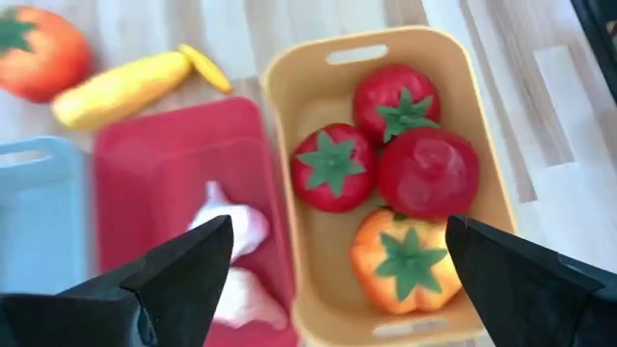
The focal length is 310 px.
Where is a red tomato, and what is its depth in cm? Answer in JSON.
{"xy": [429, 164], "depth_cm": 18.4}
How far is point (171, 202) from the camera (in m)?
0.277
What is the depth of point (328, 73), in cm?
24.6
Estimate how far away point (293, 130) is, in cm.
27.2
